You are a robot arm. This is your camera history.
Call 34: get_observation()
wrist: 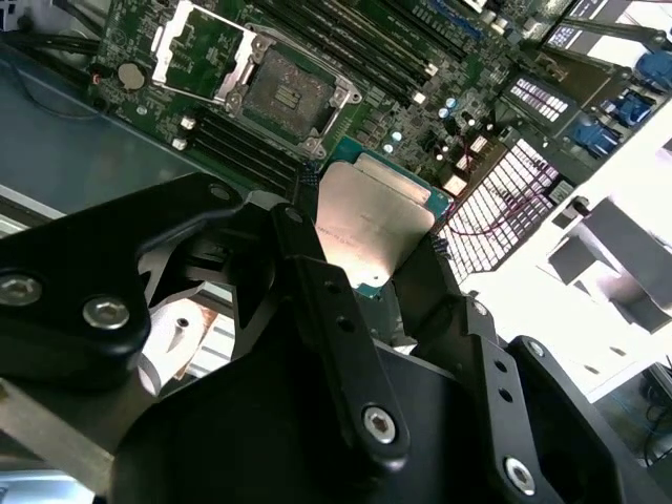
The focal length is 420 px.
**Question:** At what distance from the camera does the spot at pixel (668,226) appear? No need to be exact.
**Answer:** About 40 cm.

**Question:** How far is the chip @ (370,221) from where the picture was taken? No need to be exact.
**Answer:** About 15 cm.

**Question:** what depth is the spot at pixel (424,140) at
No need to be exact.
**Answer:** About 35 cm.

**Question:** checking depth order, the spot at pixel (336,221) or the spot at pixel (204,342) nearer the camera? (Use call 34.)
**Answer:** The spot at pixel (336,221).

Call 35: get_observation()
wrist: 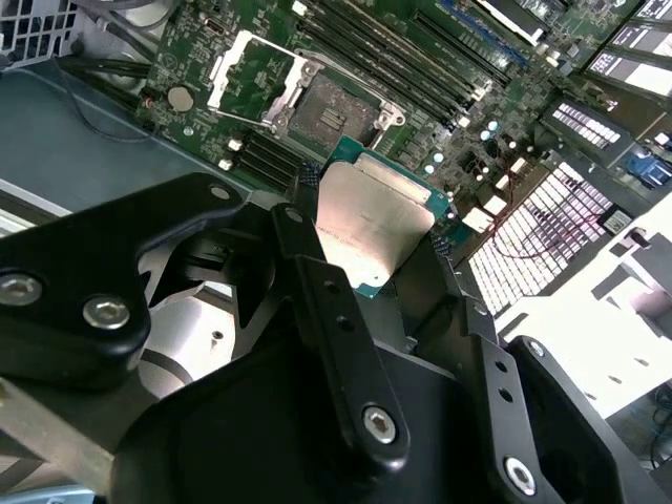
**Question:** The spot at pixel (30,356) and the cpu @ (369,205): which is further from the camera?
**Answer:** The cpu @ (369,205).

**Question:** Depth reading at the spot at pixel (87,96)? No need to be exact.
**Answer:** About 34 cm.

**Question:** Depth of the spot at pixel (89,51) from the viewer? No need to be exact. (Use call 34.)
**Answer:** About 33 cm.

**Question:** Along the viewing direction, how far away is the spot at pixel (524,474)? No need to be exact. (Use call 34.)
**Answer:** About 7 cm.

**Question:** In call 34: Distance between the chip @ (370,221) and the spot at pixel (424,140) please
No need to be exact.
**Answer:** About 23 cm.

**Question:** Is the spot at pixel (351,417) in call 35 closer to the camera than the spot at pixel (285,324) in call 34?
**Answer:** Yes.

